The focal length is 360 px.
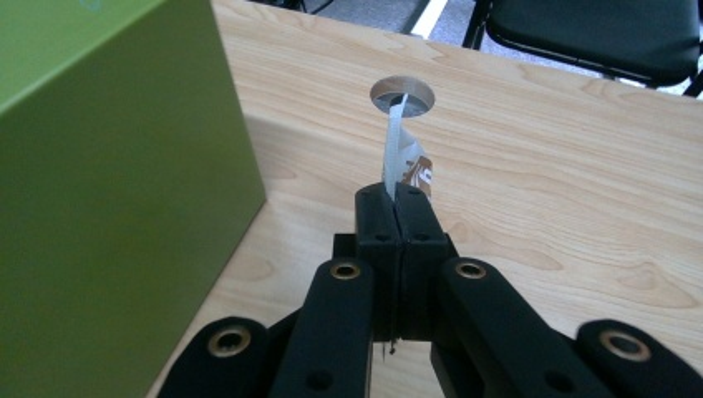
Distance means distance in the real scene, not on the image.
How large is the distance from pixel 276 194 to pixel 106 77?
132 mm

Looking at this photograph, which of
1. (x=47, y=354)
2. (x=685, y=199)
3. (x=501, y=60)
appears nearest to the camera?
(x=47, y=354)

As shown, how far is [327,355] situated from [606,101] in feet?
1.064

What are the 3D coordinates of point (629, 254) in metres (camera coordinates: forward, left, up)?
(0.204, -0.159, -0.032)

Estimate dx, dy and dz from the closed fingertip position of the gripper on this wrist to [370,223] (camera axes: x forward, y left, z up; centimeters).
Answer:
(-2.3, 0.4, 0.1)

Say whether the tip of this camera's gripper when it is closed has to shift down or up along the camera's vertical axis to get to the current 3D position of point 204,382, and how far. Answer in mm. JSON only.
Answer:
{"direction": "down", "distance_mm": 19}

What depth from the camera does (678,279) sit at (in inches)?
7.72

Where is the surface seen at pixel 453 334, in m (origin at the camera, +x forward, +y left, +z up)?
(0.071, -0.020, -0.027)

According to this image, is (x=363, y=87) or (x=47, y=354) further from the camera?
(x=363, y=87)

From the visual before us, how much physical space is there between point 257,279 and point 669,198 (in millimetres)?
259

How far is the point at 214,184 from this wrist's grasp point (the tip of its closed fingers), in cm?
8.7

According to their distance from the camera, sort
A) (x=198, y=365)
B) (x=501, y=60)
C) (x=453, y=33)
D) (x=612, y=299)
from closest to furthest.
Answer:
1. (x=198, y=365)
2. (x=612, y=299)
3. (x=501, y=60)
4. (x=453, y=33)

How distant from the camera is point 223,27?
1.102 feet

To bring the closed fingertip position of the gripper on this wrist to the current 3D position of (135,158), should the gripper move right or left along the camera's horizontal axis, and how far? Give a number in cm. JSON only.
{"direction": "left", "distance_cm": 7.8}

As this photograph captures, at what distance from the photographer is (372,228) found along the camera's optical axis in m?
0.087

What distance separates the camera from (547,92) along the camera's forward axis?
0.289 meters

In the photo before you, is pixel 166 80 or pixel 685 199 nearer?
pixel 166 80

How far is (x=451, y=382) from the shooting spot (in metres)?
0.069

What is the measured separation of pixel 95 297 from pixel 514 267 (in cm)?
19.2

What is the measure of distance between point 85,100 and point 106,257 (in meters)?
0.051

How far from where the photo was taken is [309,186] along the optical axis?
0.229 metres

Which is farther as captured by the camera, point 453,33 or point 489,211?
point 453,33

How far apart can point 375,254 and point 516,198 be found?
0.580ft

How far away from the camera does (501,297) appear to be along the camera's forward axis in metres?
0.066

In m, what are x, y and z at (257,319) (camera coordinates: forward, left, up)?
(0.180, 0.046, -0.060)

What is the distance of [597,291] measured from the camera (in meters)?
0.192

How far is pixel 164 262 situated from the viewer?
0.145m
